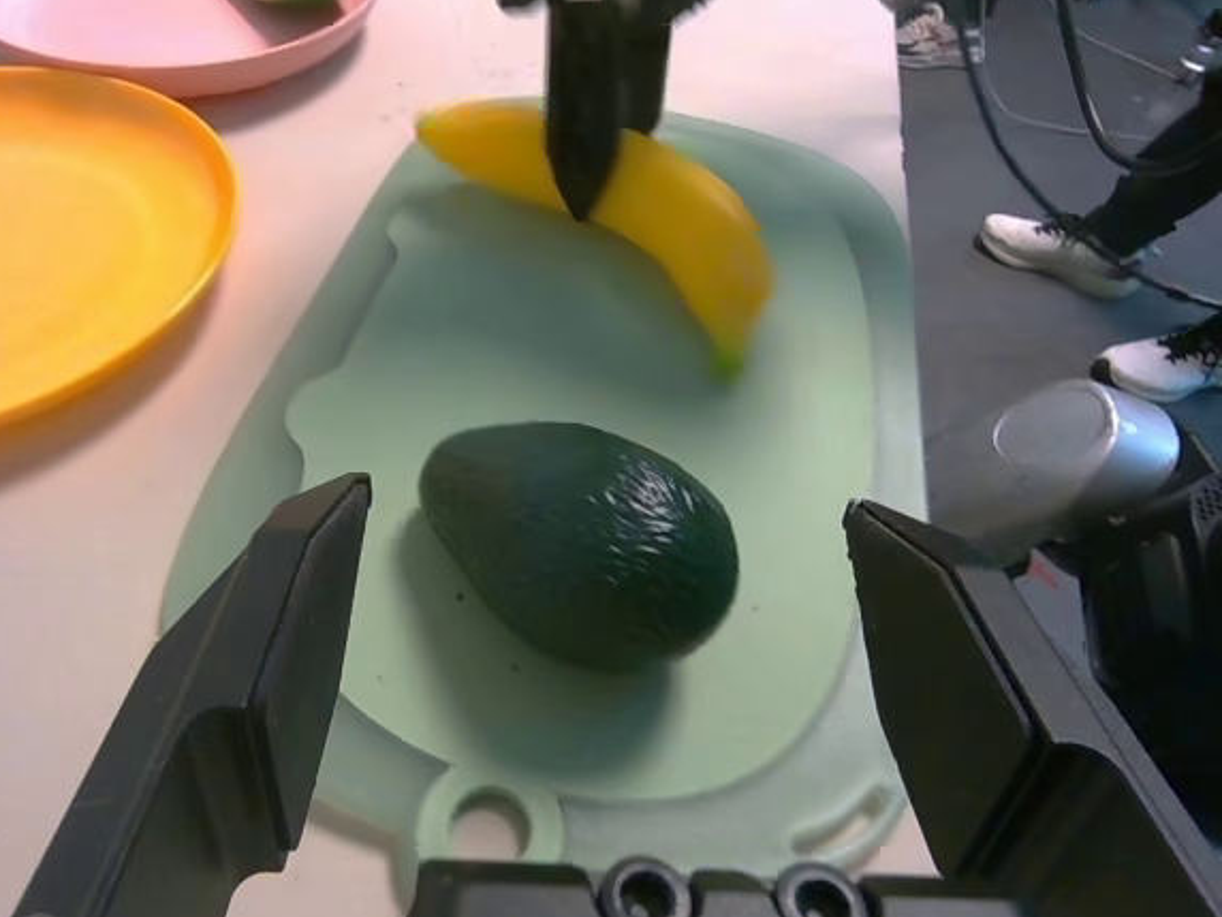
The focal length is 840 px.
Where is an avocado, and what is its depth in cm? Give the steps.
Location: (584, 541)
Edge pixels: (524, 640), (624, 440)
Apparent size = √((624 - 524)² + (640 - 440)²) = 224 px
Physical size ≈ 5.1 cm
Depth = focal length · physical size / apparent size = 840 · 5.1 / 224 = 19.1 cm
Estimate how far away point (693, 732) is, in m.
0.204
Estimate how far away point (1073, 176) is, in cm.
173.1
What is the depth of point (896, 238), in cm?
33.1
